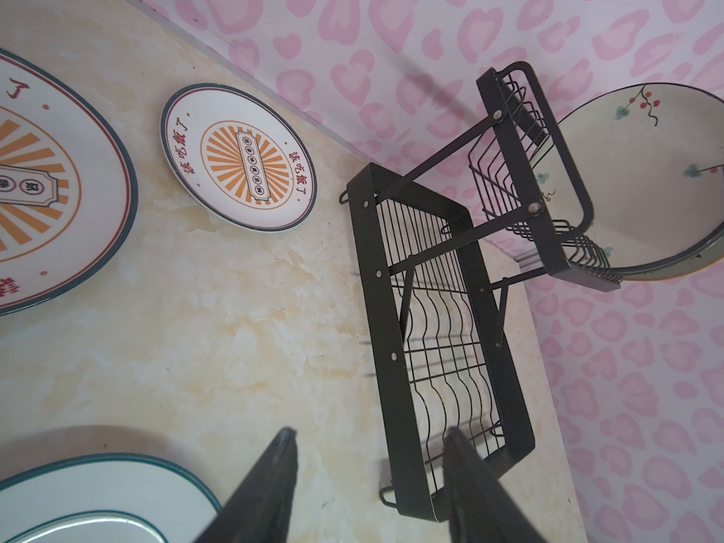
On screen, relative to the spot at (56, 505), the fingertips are higher.
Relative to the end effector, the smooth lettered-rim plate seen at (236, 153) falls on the left.
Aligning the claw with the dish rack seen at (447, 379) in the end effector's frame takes 13.4 centimeters to the right and 27.8 centimeters down.
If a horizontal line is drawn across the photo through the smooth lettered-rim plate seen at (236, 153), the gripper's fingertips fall below it.
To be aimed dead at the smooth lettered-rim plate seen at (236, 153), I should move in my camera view up.
